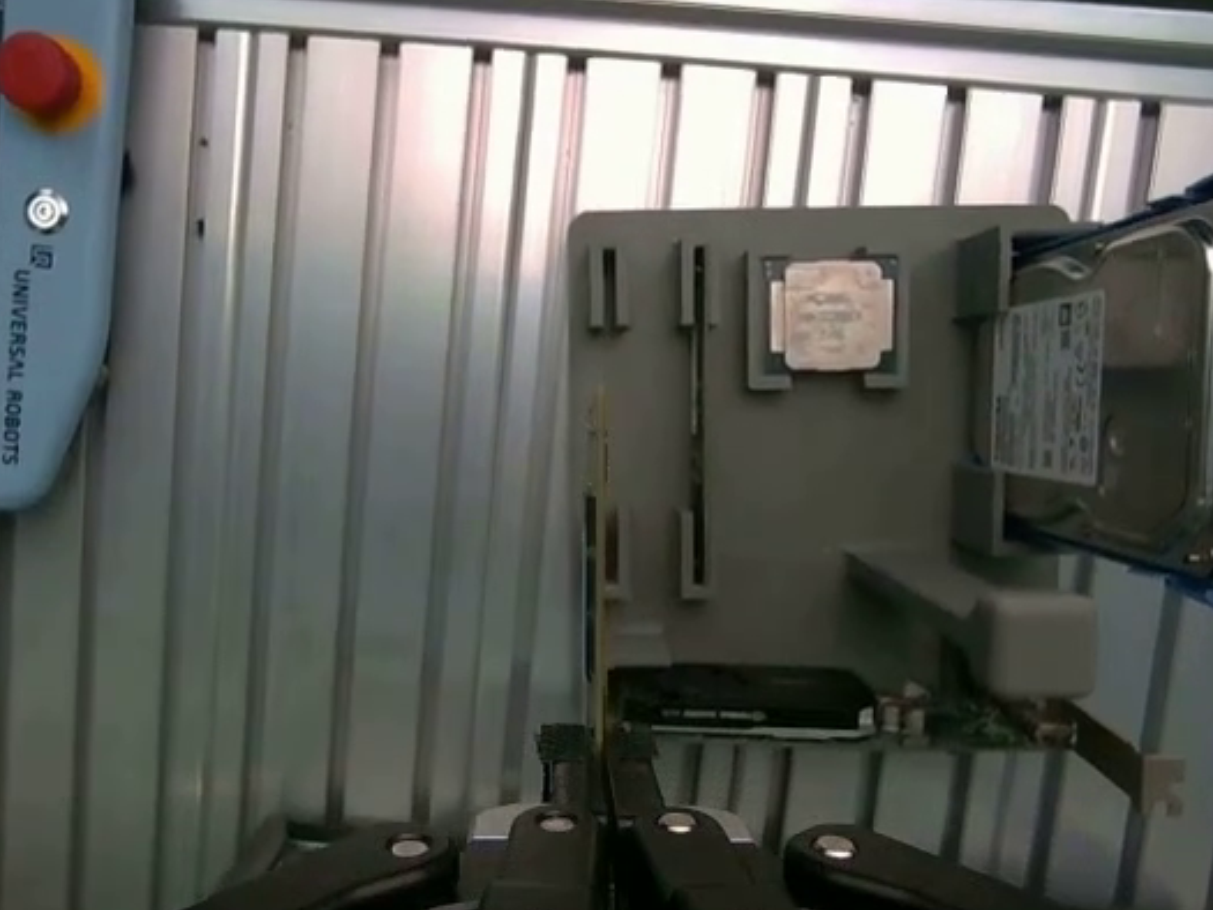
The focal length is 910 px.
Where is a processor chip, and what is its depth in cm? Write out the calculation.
Pixel: (830, 303)
Edge pixels: (772, 315), (892, 315)
Apparent size = 892 − 772 = 120 px
True size ≈ 4.8 cm
Distance = focal length × true size ÷ apparent size = 910 × 4.8 ÷ 120 = 36.4 cm
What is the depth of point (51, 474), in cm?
37.7
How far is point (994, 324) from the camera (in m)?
0.354
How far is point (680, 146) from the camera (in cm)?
38.3
